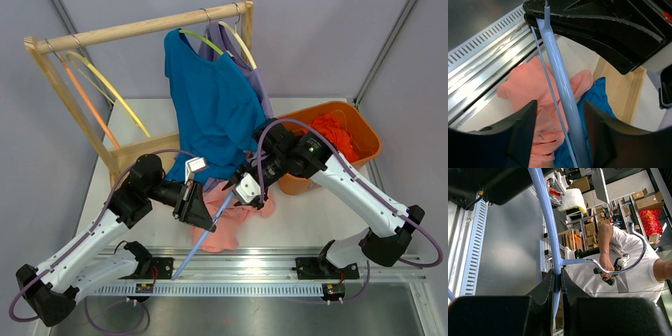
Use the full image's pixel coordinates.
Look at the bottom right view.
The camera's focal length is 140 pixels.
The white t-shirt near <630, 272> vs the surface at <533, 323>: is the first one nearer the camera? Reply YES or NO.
NO.
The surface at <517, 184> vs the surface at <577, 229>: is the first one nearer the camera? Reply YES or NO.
YES.
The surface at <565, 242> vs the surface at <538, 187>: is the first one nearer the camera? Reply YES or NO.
NO.
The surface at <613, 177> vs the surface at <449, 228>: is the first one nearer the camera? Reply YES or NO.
NO.
